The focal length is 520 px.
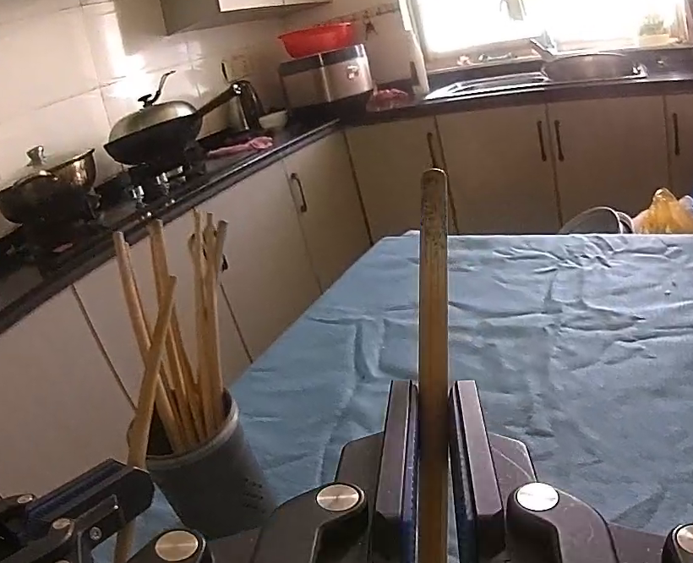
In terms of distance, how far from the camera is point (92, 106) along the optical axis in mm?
1518

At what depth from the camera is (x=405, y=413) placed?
10.6 centimetres

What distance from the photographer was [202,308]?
1.165 feet

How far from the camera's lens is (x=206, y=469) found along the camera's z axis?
0.31m

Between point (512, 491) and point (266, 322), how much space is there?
1.45 metres

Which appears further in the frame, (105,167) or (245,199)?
(105,167)

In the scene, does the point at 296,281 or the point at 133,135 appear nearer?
the point at 133,135

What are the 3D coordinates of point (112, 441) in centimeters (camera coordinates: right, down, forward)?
(-53.4, 35.7, 104.6)

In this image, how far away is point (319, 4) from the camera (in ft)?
6.94

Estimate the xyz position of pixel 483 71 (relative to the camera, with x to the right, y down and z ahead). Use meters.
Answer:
(0.545, -0.862, 1.948)

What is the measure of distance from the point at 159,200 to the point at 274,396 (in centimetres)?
90.3

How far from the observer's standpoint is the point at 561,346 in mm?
454

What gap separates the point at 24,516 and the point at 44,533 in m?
0.02

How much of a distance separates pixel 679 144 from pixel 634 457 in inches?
51.98

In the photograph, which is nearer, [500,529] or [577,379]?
[500,529]

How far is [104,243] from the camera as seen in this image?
1045 millimetres

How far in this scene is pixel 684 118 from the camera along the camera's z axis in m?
1.21

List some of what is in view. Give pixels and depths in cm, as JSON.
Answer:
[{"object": "holder", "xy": [209, 462], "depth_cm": 31.0}]
